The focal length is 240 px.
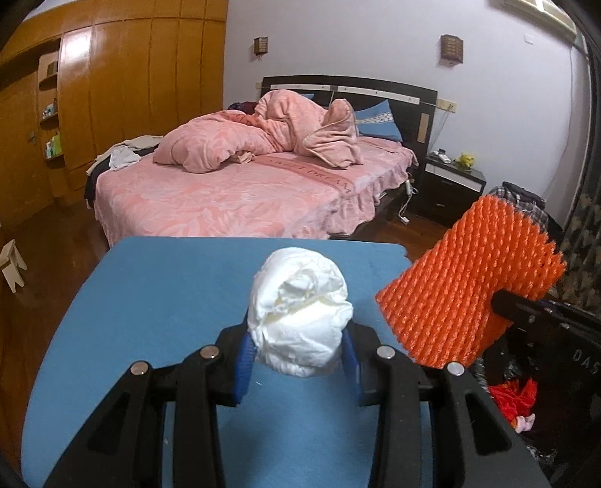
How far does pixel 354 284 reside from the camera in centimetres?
35.8

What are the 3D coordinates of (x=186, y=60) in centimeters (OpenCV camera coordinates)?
(-146.3, -240.6, 216.6)

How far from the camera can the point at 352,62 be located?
1.765 m

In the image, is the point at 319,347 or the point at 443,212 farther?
the point at 443,212

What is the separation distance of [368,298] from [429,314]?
0.189 m

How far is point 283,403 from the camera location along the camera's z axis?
204 mm

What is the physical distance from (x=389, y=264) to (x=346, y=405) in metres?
0.265

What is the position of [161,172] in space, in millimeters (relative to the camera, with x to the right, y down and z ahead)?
(-620, -324, 911)

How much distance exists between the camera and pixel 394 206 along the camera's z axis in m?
1.530

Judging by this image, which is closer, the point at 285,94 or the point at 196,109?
the point at 285,94

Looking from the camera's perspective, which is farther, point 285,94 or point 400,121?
point 400,121

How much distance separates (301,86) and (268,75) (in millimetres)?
577

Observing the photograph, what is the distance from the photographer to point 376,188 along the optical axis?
1.141 meters

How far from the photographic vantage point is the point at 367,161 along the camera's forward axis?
1220 millimetres

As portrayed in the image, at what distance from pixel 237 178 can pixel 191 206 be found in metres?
0.261

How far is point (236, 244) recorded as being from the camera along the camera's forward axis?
422 mm

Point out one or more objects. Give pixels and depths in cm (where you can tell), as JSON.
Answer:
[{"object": "dark nightstand", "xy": [449, 181], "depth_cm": 145.6}, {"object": "crumpled white paper wad", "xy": [301, 311], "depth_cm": 9.2}, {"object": "bed", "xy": [226, 192], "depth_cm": 73.2}, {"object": "blue bench", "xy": [159, 298], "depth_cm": 30.4}, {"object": "black-lined trash bin", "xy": [569, 357]}, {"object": "orange foam net", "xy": [464, 290]}]

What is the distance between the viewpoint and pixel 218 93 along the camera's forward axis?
2.842 m
